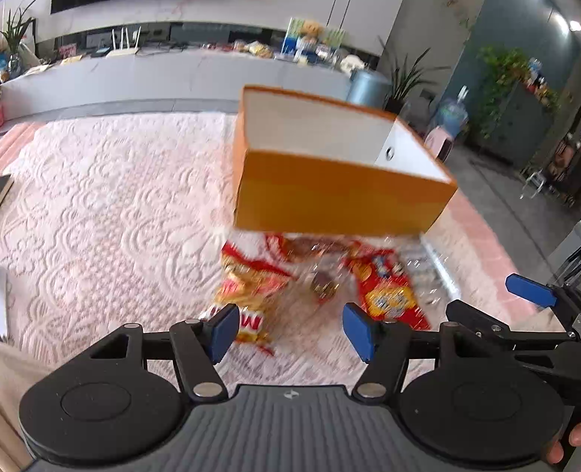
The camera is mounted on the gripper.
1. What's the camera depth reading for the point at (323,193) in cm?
Roughly 31.1 cm.
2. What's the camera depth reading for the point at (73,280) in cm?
Roughly 23.3 cm.
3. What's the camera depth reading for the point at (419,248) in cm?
Roughly 37.2 cm.
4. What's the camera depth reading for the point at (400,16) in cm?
Roughly 145.3 cm.
